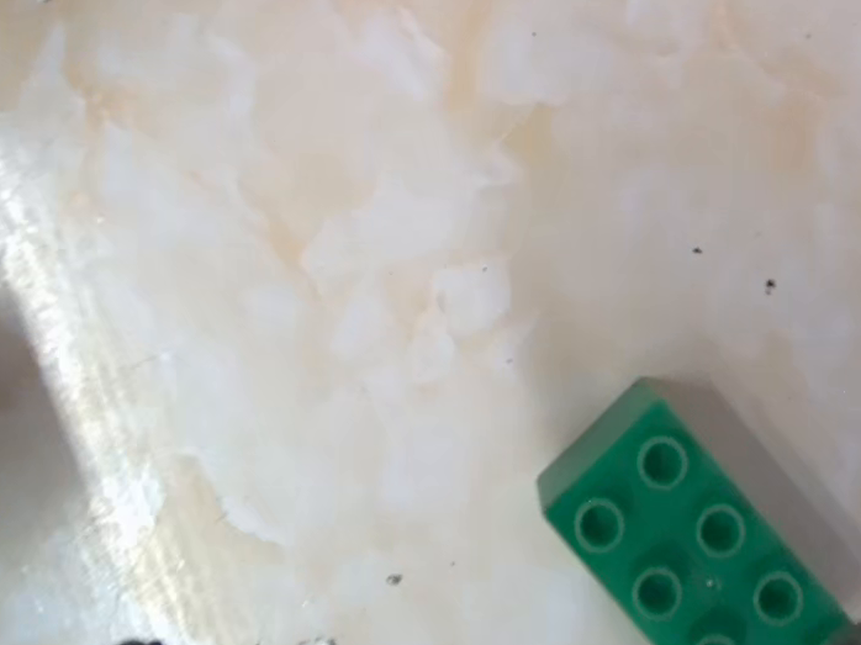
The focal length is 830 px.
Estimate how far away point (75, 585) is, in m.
0.177
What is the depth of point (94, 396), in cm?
17.8
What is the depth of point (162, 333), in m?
0.178
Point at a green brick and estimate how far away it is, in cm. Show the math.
Location: (643, 503)
Opposite edges: (637, 628), (765, 520)
Span in the image = √((765 − 637)² + (628 − 520)²) = 167 px
True span ≈ 3.1 cm
Distance from the camera = focal length × true span ÷ span in the image = 830 × 3.1 ÷ 167 = 15.4 cm
